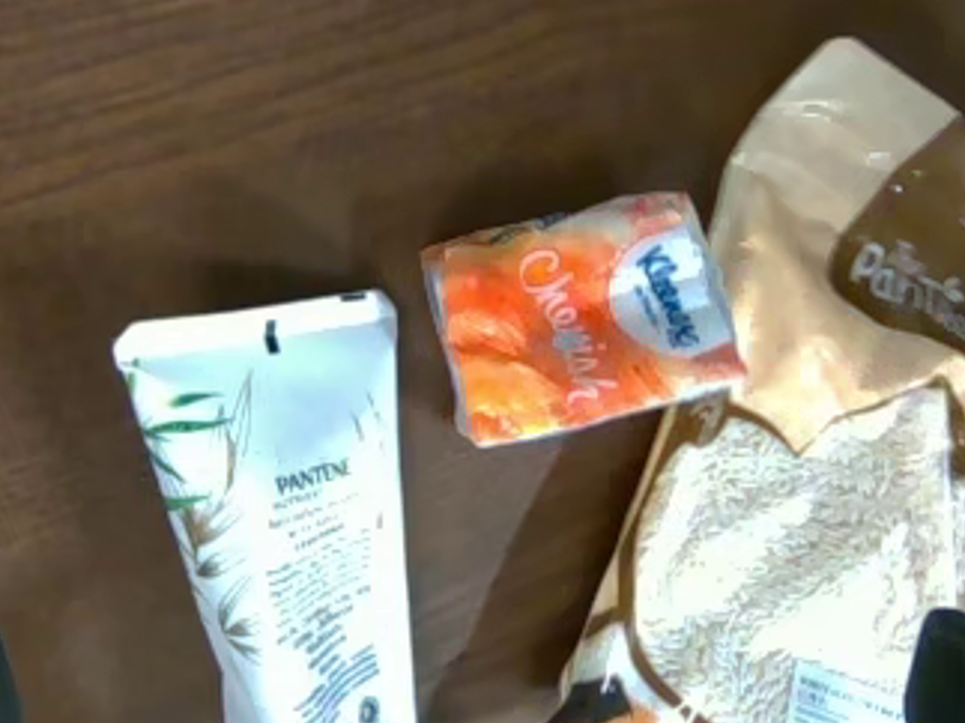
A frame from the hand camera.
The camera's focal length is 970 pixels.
Input: State the lateral offset of the orange Kleenex pack with respect to the gripper tips. [centimetres]
Output: 2.9 right
Input: tcp to the white Pantene tube along the approach axis, how far
[centimetres]
Output: 12.4
Input: How far must the arm move sideways so the gripper is aligned with the white Pantene tube? [centimetres]
Output: 4.8 left
Input: The orange Kleenex pack: how far in front of the fingers, along the direction the hand points? [centimetres]
Output: 15.3
